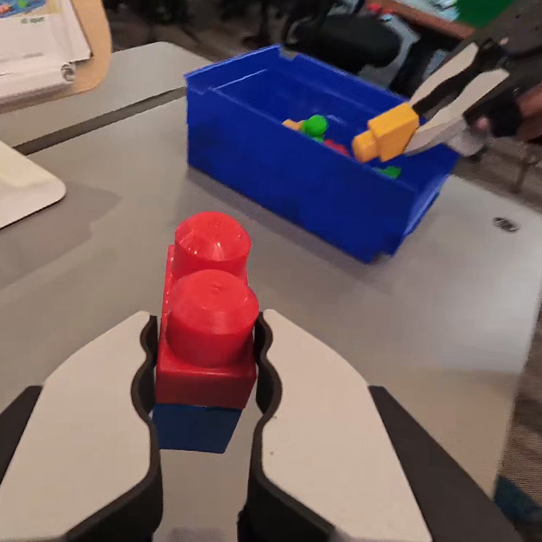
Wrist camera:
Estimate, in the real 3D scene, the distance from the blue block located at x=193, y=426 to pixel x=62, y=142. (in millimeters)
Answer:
Approximately 496 mm.
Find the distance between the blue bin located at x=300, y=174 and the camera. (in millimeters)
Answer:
Approximately 460 mm.
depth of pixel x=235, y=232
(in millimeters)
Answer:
Approximately 140 mm.
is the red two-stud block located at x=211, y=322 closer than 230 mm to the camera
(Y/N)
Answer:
Y.
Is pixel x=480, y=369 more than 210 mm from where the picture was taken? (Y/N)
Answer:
Y.
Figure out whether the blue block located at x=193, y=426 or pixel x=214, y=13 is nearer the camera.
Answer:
The blue block located at x=193, y=426.
